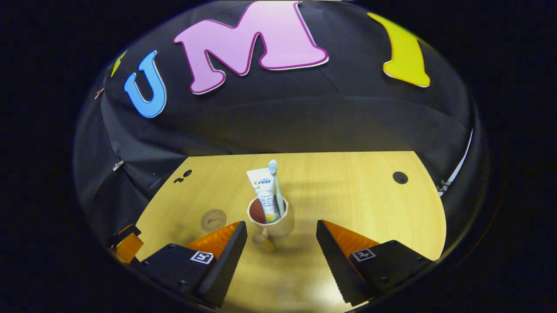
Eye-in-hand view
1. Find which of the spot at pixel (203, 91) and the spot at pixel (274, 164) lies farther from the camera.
the spot at pixel (203, 91)
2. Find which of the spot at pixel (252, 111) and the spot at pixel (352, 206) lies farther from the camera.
the spot at pixel (252, 111)
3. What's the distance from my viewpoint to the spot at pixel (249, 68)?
approx. 254 millimetres
